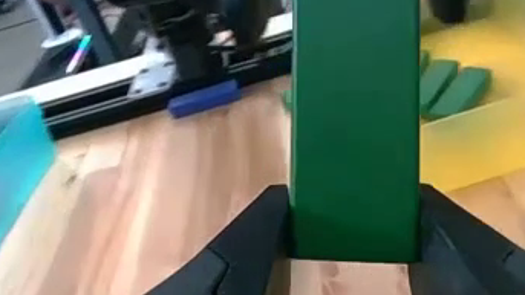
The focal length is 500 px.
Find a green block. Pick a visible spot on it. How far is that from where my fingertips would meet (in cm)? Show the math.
Where the fingertips would meet: at (347, 211), depth ≈ 11.0 cm
Green block: at (355, 60), depth ≈ 9.3 cm
Ahead = object depth - fingertip depth = 9.3 - 11.0 = -1.7 cm
Right of the fingertips ≈ 0.0 cm
Down from the fingertips ≈ -3.1 cm
Total distance = √(ahead² + right² + down²) = √((-1.7)² + 0.0² + (-3.1)²) = 3.5 cm
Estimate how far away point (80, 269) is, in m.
0.376
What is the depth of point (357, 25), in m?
0.093
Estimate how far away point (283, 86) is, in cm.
53.3
